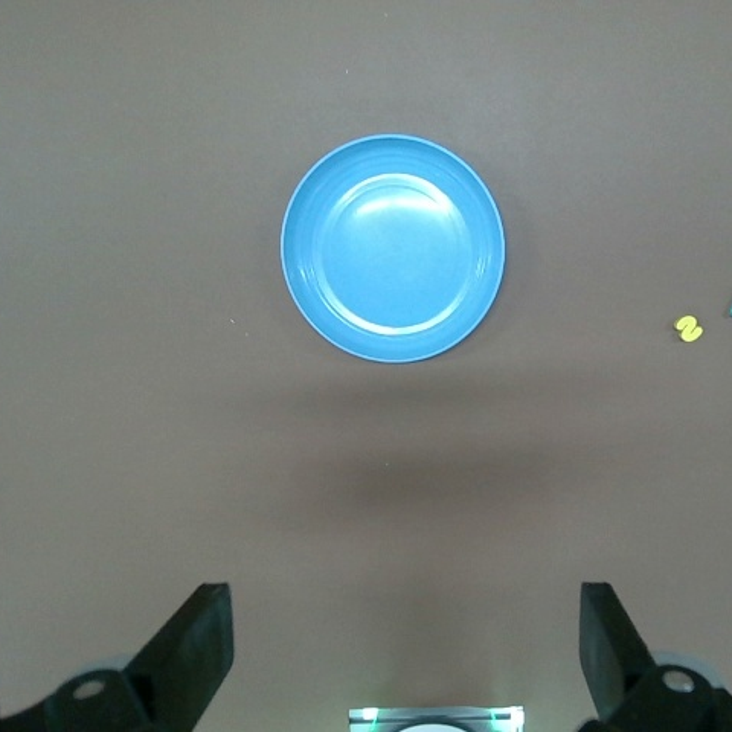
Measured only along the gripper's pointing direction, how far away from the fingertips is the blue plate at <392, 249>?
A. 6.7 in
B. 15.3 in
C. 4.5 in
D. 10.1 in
B

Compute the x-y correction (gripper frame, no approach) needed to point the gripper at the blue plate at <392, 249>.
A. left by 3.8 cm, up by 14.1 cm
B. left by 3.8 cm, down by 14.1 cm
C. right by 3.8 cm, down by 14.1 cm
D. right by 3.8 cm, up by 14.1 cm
A

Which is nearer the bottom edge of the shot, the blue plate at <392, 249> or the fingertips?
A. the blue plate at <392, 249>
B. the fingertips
B

